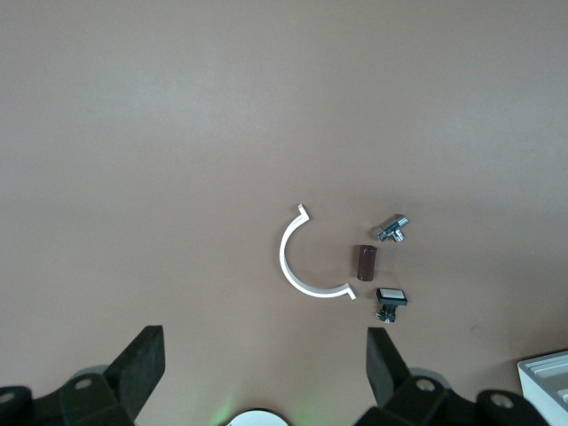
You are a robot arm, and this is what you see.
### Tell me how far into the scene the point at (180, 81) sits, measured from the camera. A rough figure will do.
23 inches

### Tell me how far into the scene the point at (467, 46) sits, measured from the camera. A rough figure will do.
22 inches

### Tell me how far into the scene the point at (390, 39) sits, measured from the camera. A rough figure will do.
22 inches

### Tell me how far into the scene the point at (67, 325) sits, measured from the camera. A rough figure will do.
27 inches

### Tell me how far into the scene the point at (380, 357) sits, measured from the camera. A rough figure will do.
5 inches

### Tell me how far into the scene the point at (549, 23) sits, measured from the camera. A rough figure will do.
21 inches

